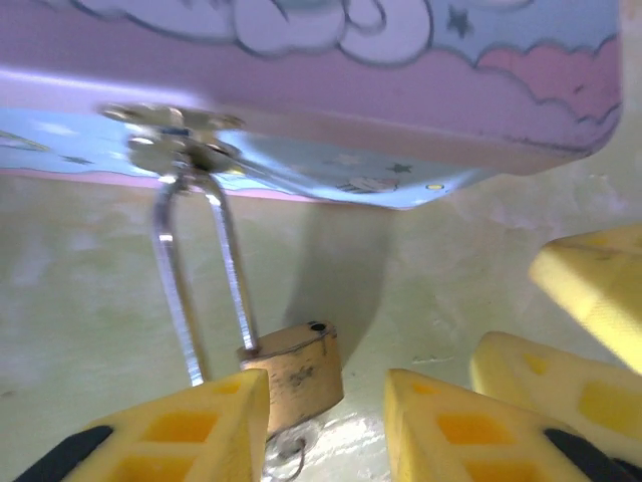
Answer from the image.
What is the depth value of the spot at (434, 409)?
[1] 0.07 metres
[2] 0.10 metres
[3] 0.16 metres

1

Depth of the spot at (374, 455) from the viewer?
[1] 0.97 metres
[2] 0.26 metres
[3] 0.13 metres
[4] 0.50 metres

3

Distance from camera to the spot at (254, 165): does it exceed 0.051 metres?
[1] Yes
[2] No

1

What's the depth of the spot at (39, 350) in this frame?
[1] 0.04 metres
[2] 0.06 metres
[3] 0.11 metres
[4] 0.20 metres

3

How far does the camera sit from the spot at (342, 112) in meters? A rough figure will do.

0.06 metres.

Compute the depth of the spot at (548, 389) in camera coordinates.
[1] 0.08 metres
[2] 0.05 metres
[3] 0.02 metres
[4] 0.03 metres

1

